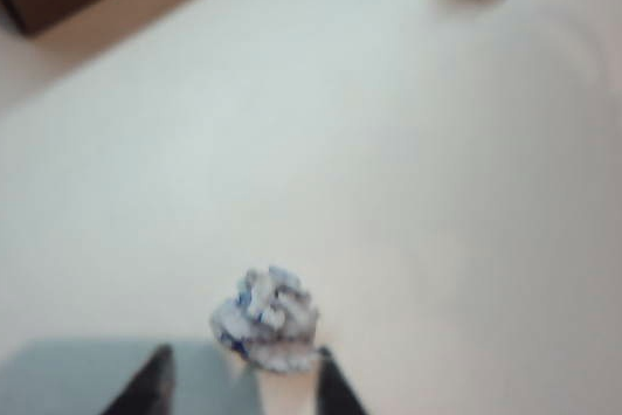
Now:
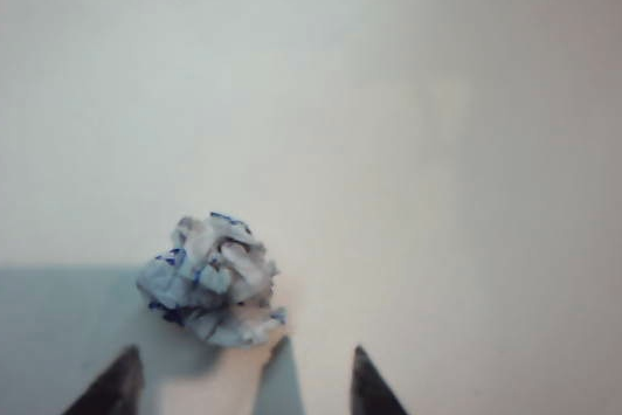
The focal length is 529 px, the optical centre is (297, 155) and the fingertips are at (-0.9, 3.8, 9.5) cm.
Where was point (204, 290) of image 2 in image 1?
[264, 326]
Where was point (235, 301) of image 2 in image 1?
[287, 335]
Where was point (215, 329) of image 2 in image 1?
[271, 357]
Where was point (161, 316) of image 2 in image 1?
[229, 346]
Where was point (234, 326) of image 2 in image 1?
[285, 356]
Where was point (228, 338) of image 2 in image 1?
[280, 365]
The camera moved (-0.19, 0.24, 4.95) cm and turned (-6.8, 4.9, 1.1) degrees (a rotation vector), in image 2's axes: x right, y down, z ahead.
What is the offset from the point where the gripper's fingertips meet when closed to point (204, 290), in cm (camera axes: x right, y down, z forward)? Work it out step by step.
Match in image 1: (264, 326)
Lens distortion: small
Without the rotation = (264, 326) rotated by (6.8, -4.9, -1.1) degrees = (223, 261)
Parallax in y = 261 - 290 = -29 px
Pixels from centre = 261 - 155 = 106 px
Depth = (focal length * move down - pixels from centre * move ahead) / parallax = (529 * 0.24 - 106 * 4.95) / (-29) = (126.96 - 524.7) / (-29) = -397.74 / (-29) = 13.7 cm
Right of the camera = (x - centre x) * depth / focal length = (204 - 297) * 13.7 / 529 = -2.4 cm
Down from the camera = (y - centre y) * depth / focal length = (290 - 155) * 13.7 / 529 = 3.5 cm
Offset = (right, down, depth) - fingertips = (-2.4, 3.5, 13.7) - (-0.9, 3.8, 9.5) = (-1.5, -0.3, 4.2) cm
Between the fingers? no
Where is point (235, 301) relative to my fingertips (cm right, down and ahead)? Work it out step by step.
Match in image 1: (287, 335)
Lens distortion: small
Without the rotation = (287, 335) rotated by (6.8, -4.9, -1.1) degrees = (245, 269)
Parallax in y = 269 - 301 = -32 px
Pixels from centre = 269 - 155 = 114 px
Depth = (focal length * move down - pixels from centre * move ahead) / parallax = (529 * 0.24 - 114 * 4.95) / (-32) = (126.96 - 564.3) / (-32) = -437.34 / (-32) = 13.7 cm
Right of the camera = (x - centre x) * depth / focal length = (235 - 297) * 13.7 / 529 = -1.6 cm
Down from the camera = (y - centre y) * depth / focal length = (301 - 155) * 13.7 / 529 = 3.8 cm
Offset = (right, down, depth) - fingertips = (-1.6, 3.8, 13.7) - (-0.9, 3.8, 9.5) = (-0.7, 0.0, 4.2) cm
Between the fingers? no
